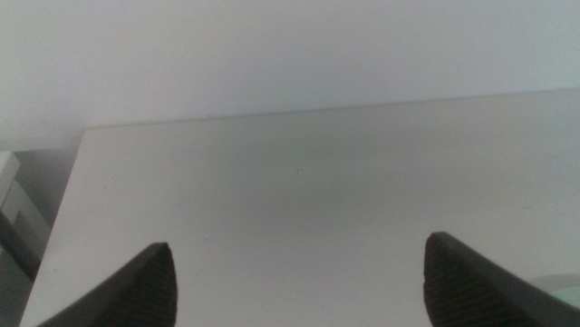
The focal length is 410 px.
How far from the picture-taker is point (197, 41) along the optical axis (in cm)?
54.3

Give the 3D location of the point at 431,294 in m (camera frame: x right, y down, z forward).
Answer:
(0.038, 0.036, 0.114)

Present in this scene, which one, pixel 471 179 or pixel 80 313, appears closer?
pixel 80 313

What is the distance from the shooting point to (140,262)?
0.336ft

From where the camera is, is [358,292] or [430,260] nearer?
[430,260]

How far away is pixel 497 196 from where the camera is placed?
50.9 cm

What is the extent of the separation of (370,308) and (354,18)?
1.192 ft

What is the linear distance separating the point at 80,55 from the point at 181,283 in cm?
33.5

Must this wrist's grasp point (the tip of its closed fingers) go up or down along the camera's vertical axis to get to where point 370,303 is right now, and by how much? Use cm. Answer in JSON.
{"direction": "down", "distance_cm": 10.7}

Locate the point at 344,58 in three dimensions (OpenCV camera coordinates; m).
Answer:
(0.071, -0.152, 0.582)

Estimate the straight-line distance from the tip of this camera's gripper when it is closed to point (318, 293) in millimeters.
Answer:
311

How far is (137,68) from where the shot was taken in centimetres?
55.9

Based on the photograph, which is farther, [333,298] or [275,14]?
[275,14]

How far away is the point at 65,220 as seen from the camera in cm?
48.3

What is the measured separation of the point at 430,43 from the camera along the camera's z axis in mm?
582

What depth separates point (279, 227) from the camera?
0.472 meters

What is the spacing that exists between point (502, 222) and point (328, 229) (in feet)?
0.664

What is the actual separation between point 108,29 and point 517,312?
0.564 metres

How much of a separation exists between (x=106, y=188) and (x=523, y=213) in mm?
510

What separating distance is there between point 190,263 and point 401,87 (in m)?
0.398

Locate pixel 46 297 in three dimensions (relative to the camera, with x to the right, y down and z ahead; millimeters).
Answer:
(-247, 131, 409)

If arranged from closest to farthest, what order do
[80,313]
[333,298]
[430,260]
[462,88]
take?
[80,313] < [430,260] < [333,298] < [462,88]

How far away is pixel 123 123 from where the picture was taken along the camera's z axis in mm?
614

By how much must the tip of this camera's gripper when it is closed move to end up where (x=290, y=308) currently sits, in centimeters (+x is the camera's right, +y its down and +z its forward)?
(-0.8, 11.0, 28.2)

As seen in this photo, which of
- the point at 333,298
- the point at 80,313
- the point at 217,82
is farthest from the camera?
the point at 217,82

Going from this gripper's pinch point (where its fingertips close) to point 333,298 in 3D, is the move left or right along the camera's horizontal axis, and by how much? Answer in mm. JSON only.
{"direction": "right", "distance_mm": 35}

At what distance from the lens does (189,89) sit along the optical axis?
1.923 feet
